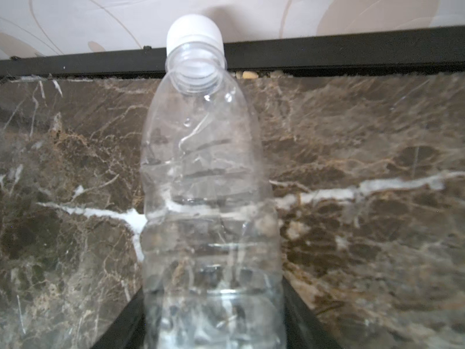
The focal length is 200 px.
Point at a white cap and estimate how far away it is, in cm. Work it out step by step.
Pixel: (192, 28)
Edges: (167, 35), (220, 33)
Size in pixels = sqrt((220 - 167)^2 + (35 - 33)^2) = 53 px
True size: about 2.8 cm
Depth = focal length * true size / size in pixels = 200 * 2.8 / 53 = 10.6 cm
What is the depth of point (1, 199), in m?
0.18
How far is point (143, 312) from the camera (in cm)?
7.0
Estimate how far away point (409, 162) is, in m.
0.09
